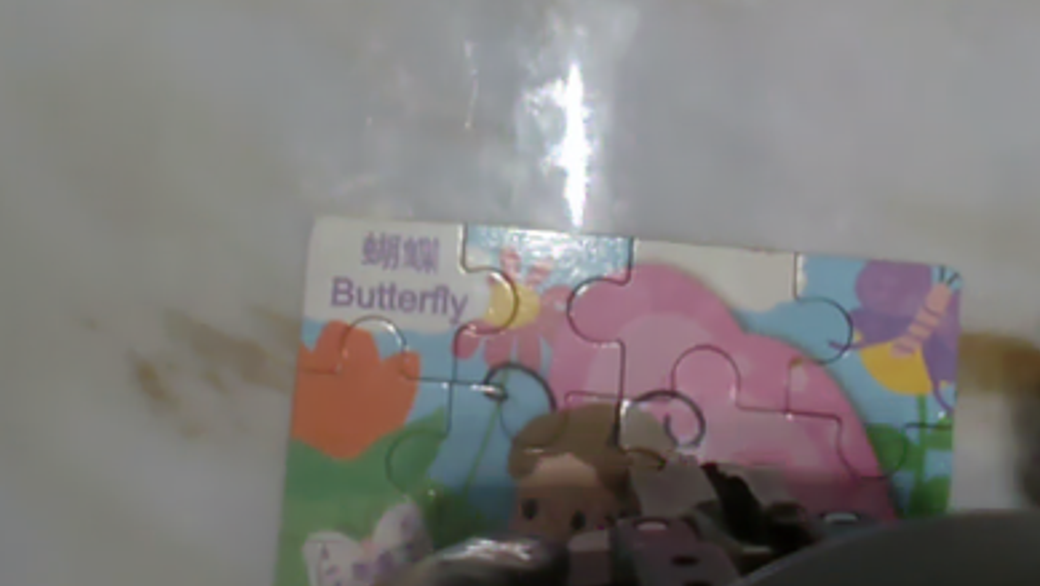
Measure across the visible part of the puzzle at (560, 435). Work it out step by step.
True size: about 12.0 cm
Opposite edges: (293, 421), (950, 457)
Apparent size = sqrt((950 - 293)^2 + (457 - 421)^2) = 658 px
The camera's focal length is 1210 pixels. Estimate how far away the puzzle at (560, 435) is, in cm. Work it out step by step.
Distance from the camera = focal length * true size / apparent size = 1210 * 12.0 / 658 = 22.1 cm
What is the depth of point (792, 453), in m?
0.222
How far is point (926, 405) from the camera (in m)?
0.222
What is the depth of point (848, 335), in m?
0.223
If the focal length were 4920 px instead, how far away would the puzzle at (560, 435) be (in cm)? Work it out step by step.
Distance from the camera = focal length * true size / apparent size = 4920 * 12.0 / 658 = 89.7 cm
